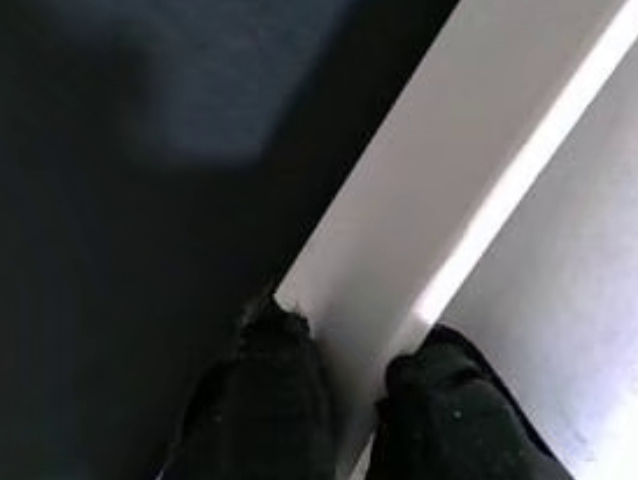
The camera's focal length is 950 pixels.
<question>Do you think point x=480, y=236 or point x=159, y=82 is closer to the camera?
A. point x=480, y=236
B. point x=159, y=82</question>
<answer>A.</answer>
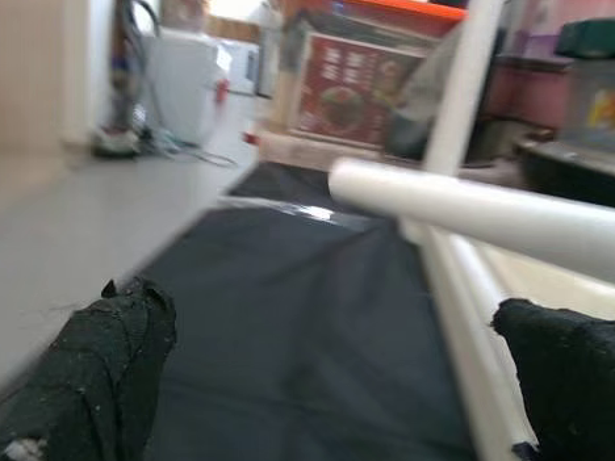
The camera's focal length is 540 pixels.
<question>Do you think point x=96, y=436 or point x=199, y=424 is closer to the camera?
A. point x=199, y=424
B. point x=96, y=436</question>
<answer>B.</answer>
